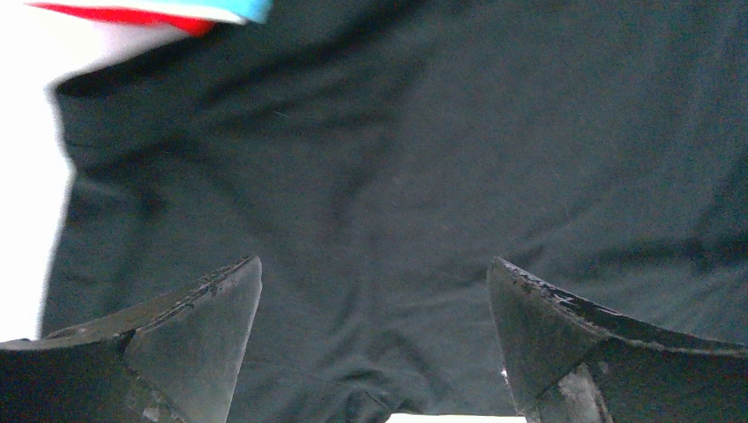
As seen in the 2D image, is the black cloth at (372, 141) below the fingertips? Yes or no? no
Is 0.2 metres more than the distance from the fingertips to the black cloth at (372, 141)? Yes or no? yes
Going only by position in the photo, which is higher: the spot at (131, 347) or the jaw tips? the jaw tips
